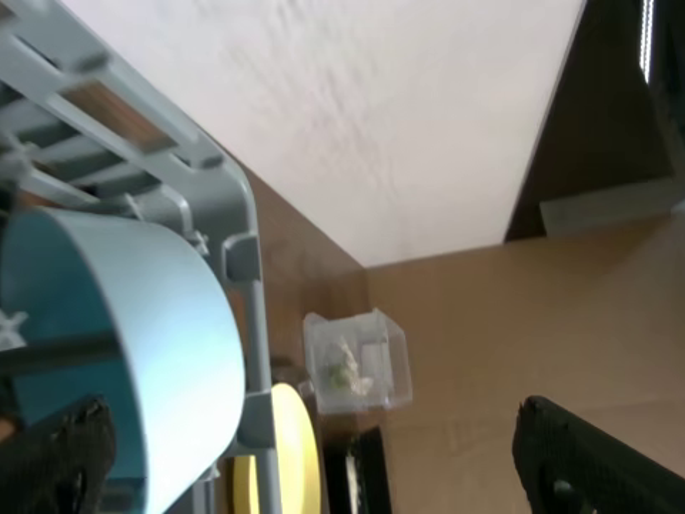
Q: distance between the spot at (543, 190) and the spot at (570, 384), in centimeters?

47.5 centimeters

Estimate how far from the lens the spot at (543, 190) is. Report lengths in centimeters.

120.6 centimeters

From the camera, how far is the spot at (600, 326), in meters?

1.130 meters

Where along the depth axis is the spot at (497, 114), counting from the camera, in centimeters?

56.0 centimeters

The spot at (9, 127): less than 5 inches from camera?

No

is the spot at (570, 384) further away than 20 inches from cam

Yes

